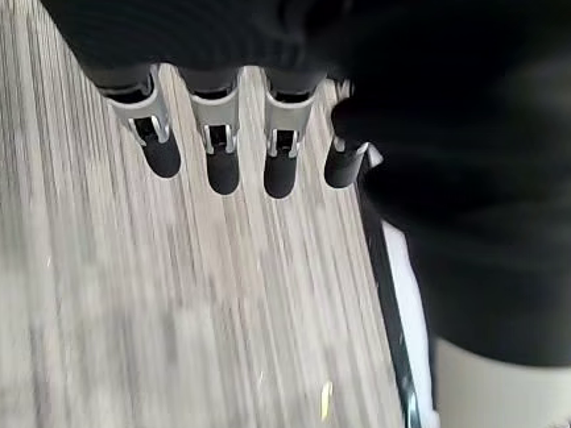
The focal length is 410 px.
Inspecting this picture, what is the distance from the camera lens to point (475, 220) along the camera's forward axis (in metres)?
0.06

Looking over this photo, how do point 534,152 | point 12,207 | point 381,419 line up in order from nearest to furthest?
point 534,152 → point 12,207 → point 381,419

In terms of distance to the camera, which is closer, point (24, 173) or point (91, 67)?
point (91, 67)

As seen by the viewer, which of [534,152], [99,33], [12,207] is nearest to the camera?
[534,152]

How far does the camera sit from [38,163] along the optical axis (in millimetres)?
598

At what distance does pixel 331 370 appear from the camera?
33.26 inches

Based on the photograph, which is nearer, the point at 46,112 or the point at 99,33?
the point at 99,33

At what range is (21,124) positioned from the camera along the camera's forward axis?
60.4 cm

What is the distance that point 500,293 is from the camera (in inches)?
2.62

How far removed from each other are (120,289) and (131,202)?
5.84 inches

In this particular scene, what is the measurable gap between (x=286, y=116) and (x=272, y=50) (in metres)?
0.06

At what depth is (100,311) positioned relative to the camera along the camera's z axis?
0.58 metres

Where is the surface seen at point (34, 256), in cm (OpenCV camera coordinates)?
(-34.7, 5.8, 54.9)

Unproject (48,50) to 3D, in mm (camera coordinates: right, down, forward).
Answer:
(-389, -266, 676)

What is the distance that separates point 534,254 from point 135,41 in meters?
0.08

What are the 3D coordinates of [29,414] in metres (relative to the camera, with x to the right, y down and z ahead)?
(-0.321, 0.251, 0.482)

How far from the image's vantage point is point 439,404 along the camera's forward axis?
9.1cm

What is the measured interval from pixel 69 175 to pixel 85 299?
19.4 centimetres

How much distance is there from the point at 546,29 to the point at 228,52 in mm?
52

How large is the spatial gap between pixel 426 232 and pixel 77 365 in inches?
23.51

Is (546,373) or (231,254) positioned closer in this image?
(546,373)

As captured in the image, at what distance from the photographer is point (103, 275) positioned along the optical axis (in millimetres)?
602

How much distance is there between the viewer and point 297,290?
0.86 m
